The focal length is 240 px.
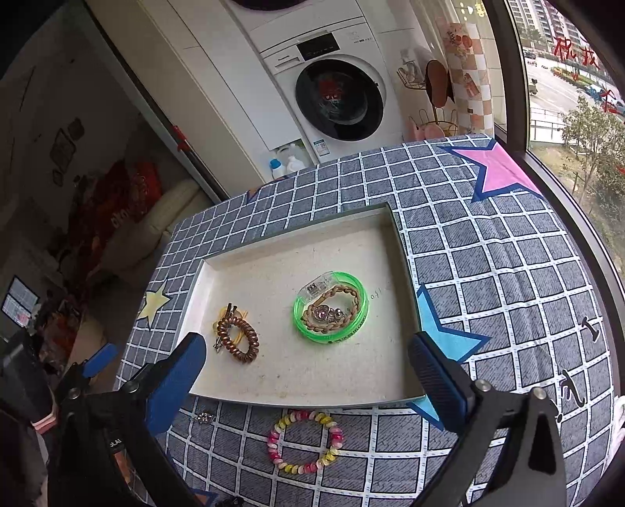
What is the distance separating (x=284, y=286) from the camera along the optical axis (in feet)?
0.963

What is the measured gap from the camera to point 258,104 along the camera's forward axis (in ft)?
3.793

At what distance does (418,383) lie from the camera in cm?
16.6

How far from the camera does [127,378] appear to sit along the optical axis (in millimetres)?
329

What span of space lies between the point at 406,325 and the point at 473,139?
368 millimetres

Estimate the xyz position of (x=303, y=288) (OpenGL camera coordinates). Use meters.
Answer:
(-0.002, -0.024, -0.256)

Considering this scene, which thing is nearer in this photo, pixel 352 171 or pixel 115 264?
pixel 352 171

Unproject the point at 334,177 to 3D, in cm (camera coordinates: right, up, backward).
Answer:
(4.9, 15.6, -40.0)

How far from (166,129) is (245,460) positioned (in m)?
1.407

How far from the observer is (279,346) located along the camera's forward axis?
0.246 m

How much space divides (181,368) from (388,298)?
0.196 metres

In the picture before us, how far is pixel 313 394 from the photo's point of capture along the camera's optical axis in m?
0.200

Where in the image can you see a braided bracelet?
[332,308]

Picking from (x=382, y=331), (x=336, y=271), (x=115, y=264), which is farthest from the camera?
(x=115, y=264)

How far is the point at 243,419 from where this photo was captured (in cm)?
21.1

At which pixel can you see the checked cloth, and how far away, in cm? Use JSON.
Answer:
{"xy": [488, 254], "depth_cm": 19.8}

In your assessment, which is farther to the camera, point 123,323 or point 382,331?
point 123,323

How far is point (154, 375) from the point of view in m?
0.068

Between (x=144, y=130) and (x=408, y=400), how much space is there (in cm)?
224.1
